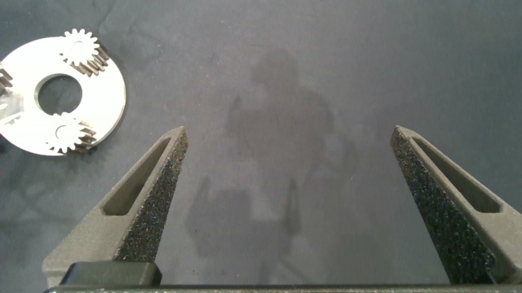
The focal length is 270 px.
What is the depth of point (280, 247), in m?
0.314
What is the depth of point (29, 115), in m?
0.290
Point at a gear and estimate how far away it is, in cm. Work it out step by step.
Position in the image: (84, 53)
Edges: (73, 66), (94, 37)
Apparent size = sqrt((94 - 73)^2 + (66 - 37)^2) = 36 px
Actual size ≈ 4.0 cm
Depth = focal length * actual size / apparent size = 270 * 4.0 / 36 = 30.0 cm
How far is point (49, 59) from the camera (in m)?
0.300
